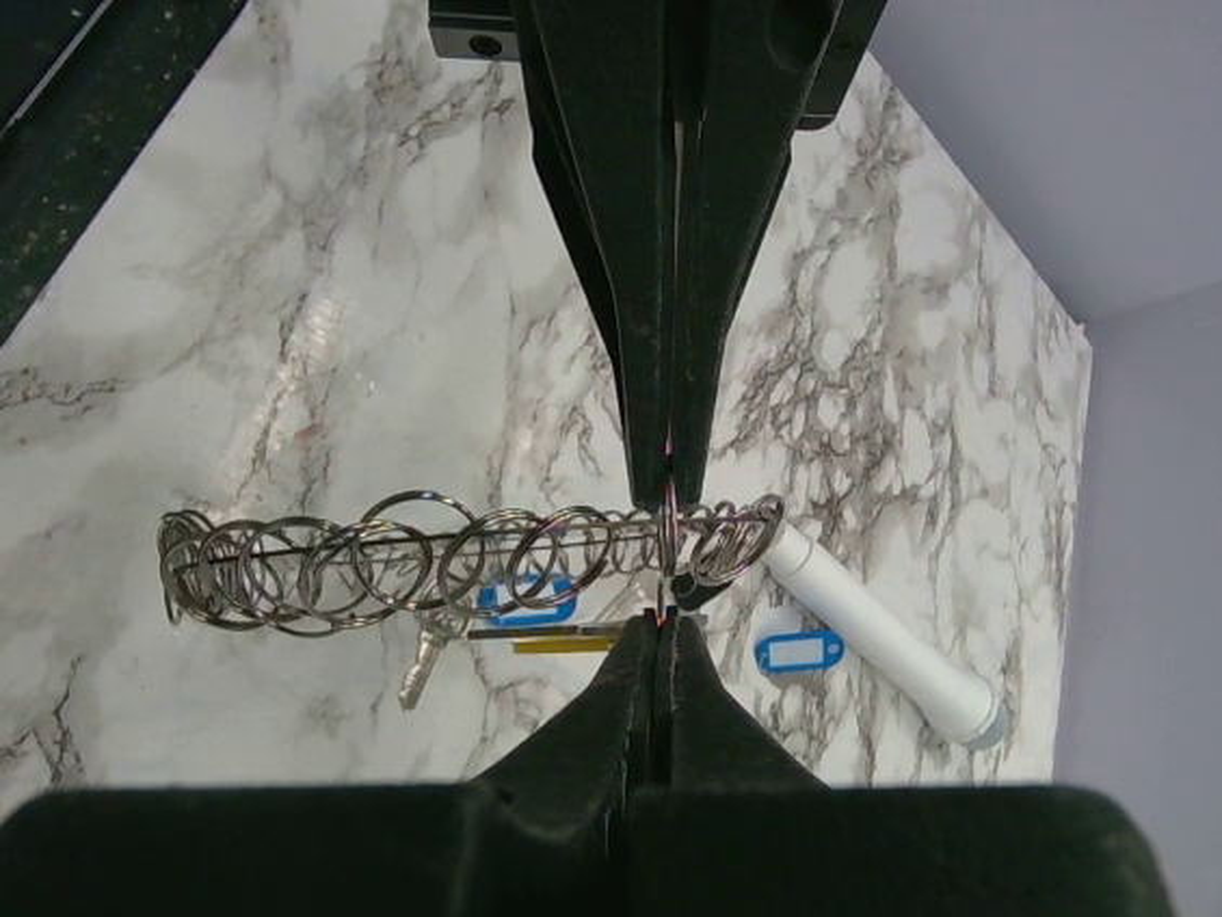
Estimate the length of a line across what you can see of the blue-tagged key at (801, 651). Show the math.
True size ~ 4.9 cm
Edge pixels: (755, 656), (844, 647)
Apparent size = sqrt((844 - 755)**2 + (656 - 647)**2) = 89 px
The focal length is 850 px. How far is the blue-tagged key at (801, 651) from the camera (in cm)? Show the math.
Distance from the camera = focal length * true size / apparent size = 850 * 4.9 / 89 = 46.8 cm
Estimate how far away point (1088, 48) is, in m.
0.62
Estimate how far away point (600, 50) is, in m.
0.11
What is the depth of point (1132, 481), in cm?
76.7
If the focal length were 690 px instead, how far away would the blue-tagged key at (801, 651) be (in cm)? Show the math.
Distance from the camera = focal length * true size / apparent size = 690 * 4.9 / 89 = 38.0 cm
